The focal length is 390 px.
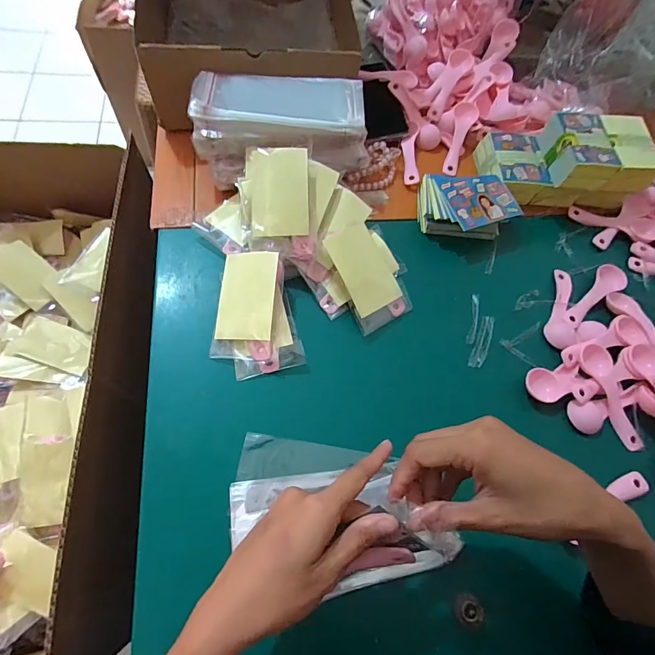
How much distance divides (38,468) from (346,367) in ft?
1.277

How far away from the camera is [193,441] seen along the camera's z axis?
1.147 ft

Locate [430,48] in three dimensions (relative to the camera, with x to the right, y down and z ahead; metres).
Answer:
(0.154, -0.416, 0.581)

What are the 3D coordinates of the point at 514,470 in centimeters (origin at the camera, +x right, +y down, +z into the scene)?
(10.5, 8.0, 21.7)

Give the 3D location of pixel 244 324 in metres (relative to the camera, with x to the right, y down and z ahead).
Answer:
(-0.083, -0.003, 0.392)

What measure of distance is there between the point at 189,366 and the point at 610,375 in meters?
0.433

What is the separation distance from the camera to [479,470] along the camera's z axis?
227mm

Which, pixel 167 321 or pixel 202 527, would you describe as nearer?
pixel 202 527

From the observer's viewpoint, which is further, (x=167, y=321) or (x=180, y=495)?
(x=167, y=321)

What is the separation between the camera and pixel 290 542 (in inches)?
8.61

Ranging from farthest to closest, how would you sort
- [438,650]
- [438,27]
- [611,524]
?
[438,27], [438,650], [611,524]

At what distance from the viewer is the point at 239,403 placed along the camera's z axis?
370 mm

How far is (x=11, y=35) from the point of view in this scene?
1.678m

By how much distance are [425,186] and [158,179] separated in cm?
33.4

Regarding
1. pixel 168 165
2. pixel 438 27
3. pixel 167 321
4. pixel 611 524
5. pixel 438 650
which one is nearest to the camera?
pixel 611 524

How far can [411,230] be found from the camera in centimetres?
49.2

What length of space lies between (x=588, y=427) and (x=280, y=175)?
1.337 ft

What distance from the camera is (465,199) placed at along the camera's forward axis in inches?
18.55

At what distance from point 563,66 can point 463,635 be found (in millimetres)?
704

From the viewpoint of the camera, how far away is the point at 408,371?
1.351ft

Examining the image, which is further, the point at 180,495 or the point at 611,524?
the point at 180,495

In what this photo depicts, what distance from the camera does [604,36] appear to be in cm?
53.7

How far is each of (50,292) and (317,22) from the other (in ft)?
1.815
